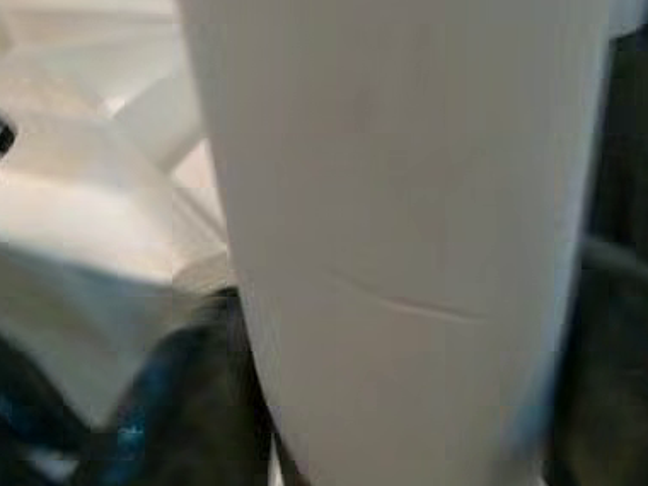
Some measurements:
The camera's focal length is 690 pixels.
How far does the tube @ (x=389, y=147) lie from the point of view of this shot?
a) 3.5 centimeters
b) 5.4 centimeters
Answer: b
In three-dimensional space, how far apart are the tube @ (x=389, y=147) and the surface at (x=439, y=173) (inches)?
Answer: 0.2 inches
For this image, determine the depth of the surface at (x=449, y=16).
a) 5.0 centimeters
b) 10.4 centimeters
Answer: a
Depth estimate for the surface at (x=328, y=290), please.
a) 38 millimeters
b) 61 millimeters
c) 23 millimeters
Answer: b
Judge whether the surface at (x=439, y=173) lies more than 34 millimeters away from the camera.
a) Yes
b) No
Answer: a
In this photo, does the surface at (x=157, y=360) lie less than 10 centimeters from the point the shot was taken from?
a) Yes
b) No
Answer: a
